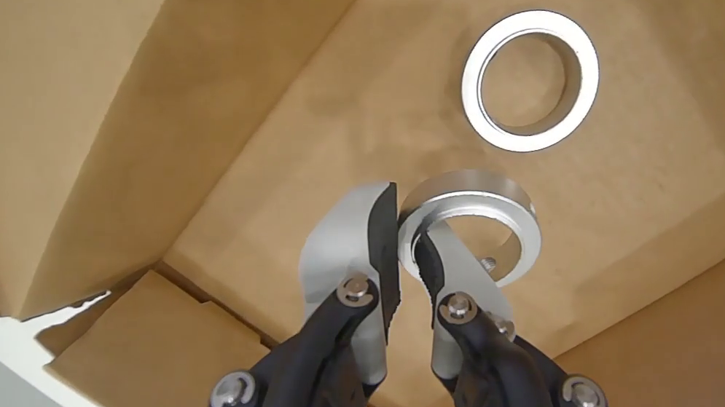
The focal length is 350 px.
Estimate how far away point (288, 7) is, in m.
0.11
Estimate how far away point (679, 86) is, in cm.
13.1
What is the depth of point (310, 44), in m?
0.13
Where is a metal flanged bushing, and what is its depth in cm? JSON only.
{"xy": [547, 24], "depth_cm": 11.6}
